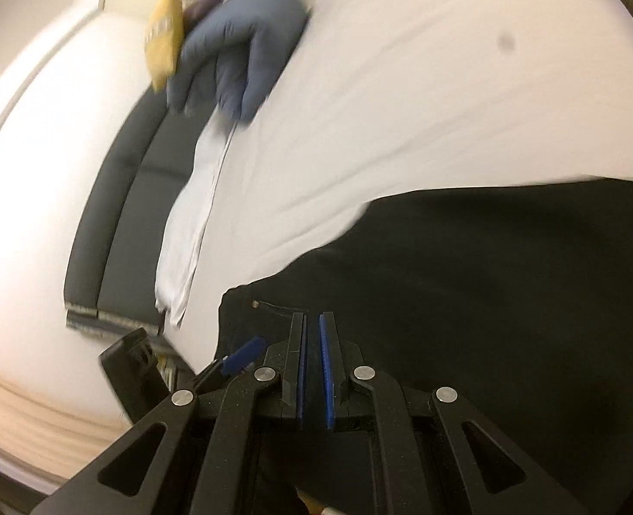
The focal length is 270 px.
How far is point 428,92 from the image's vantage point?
0.231 meters

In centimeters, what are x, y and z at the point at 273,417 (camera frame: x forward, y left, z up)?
(6.4, 1.2, -4.5)

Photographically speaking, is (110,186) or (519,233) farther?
(110,186)

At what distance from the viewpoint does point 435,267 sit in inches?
7.05

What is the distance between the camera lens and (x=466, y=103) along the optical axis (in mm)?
190

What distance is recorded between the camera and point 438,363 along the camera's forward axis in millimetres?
159

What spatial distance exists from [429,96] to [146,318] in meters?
1.688

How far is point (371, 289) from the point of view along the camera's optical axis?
224 mm

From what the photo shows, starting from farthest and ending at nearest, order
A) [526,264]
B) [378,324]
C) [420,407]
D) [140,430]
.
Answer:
[378,324] → [526,264] → [420,407] → [140,430]

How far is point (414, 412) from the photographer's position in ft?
0.215

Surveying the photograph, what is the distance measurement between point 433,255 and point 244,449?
0.175 metres

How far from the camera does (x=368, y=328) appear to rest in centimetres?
21.4

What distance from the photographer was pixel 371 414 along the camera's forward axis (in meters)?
0.063

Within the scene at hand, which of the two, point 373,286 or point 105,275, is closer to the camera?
point 373,286

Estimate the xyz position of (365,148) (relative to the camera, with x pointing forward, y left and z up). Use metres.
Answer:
(0.303, -0.060, 0.133)

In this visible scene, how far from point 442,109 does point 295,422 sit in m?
0.278

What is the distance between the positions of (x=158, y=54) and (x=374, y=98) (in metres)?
0.988

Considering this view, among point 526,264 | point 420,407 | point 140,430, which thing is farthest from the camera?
point 526,264

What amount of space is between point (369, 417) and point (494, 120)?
0.762 ft

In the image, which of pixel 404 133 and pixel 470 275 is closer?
pixel 470 275

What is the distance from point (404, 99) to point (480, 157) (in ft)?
0.459

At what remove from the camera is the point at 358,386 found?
0.242 ft

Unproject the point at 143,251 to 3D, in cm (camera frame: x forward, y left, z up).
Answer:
(139.7, 107.1, 4.1)
